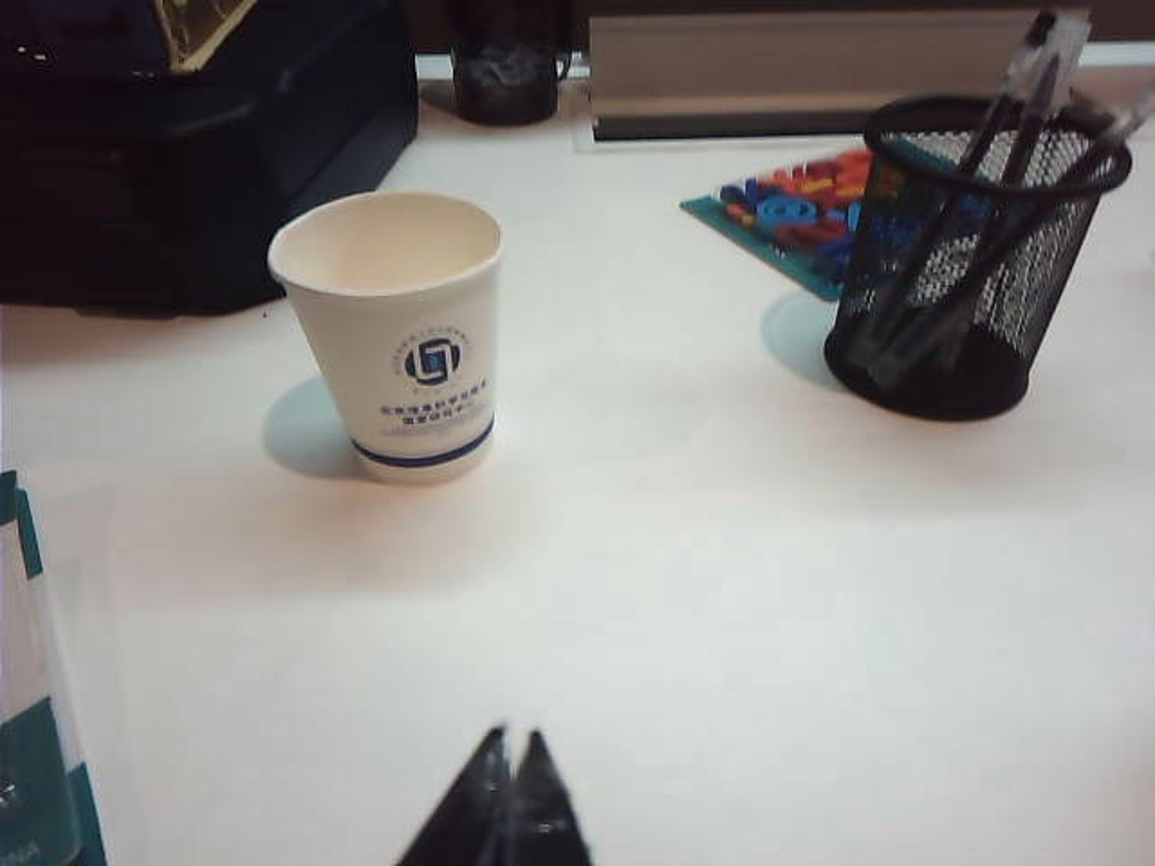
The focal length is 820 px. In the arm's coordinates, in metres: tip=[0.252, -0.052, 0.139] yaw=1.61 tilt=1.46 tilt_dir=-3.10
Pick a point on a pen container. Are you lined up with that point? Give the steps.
Pen container: pixel (957, 271)
Where the gripper would land if lowered straight down: below the image
Gap right in the image ~ 0.134 m
Gap up in the image ~ 0.216 m
Image right, in the arm's axes = (cos(yaw), sin(yaw)) = (cos(1.61), sin(1.61)) = (-0.039, 0.999)
Image up, in the arm's axes = (-sin(yaw), cos(yaw)) = (-0.999, -0.039)
Move = gap right * image right + gap up * image up = 0.134 * (-0.039, 0.999) + 0.216 * (-0.999, -0.039) = (-0.221, 0.125) m
New position = tip + move = (0.252, -0.052) + (-0.221, 0.125) = (0.031, 0.073) m
Distance to move = sqrt((-0.221)**2 + 0.125**2) = 0.254 m
Lined up (within 0.02 m)? 0.254 >= 0.02, so no
